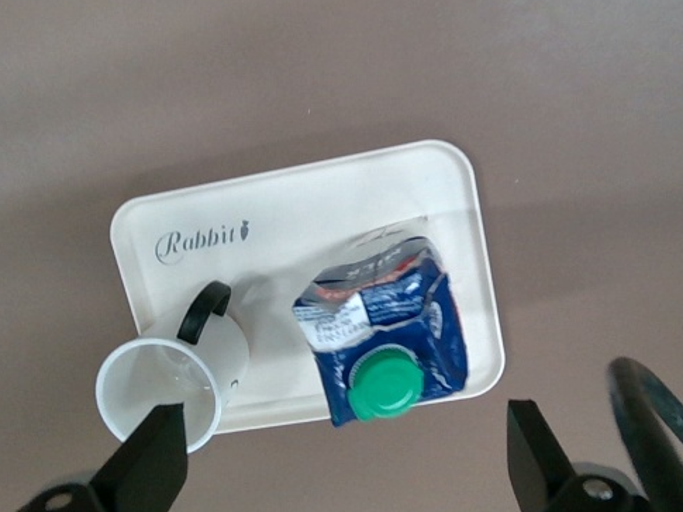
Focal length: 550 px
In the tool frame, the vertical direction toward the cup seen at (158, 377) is down.
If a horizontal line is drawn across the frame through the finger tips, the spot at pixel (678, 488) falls below it.
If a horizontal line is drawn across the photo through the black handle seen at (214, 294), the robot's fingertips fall below it.
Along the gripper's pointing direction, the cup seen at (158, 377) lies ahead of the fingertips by 11 inches.
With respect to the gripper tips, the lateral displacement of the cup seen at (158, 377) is 7 inches to the left.
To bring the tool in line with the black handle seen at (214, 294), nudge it left.
